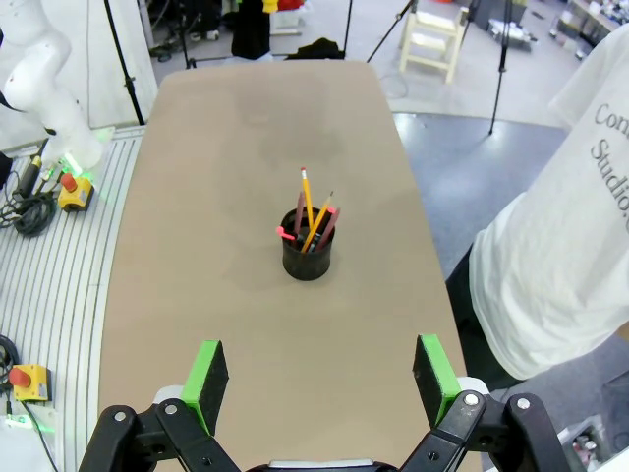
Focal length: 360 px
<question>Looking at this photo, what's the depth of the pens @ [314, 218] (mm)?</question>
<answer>560 mm</answer>
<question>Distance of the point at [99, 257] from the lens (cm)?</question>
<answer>74.6 cm</answer>
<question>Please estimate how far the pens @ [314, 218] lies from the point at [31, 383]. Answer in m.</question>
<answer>0.666 m</answer>
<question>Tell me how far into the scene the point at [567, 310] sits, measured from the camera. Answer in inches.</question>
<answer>18.5 in</answer>
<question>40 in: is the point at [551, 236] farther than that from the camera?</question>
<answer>no</answer>
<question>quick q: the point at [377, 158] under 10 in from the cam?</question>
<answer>no</answer>
